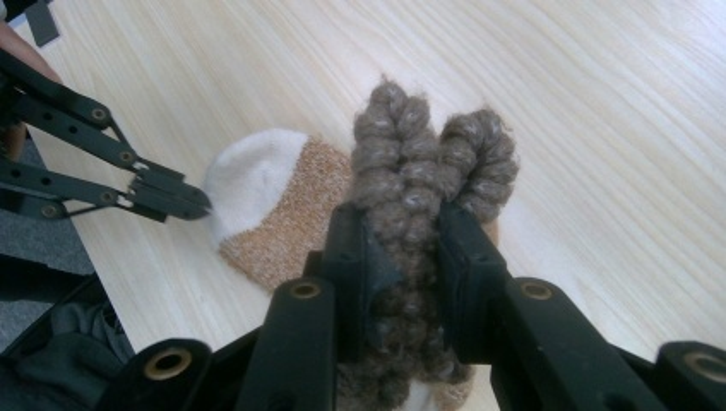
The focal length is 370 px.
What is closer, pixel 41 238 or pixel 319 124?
pixel 319 124

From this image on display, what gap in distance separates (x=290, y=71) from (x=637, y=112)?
0.791 ft

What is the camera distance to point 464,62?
264 mm

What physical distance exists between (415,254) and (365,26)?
0.24m

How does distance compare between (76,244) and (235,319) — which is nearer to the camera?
(235,319)

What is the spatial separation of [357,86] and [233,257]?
5.81 inches

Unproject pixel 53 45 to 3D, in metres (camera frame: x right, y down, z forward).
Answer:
(-0.269, -0.139, 0.322)

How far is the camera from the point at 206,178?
24.6cm

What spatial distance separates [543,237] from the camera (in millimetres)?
230

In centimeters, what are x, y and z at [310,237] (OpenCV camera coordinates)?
(-3.2, 1.9, 22.8)

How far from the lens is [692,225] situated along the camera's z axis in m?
0.22

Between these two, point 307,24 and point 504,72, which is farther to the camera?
point 307,24

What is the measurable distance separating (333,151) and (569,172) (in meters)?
0.15

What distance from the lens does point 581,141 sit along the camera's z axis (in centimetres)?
24.0

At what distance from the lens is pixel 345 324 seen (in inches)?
3.01

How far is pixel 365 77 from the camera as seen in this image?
0.895 feet

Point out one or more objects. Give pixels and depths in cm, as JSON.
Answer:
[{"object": "sock", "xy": [283, 206], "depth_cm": 23.4}]

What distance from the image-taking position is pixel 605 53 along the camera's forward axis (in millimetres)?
251
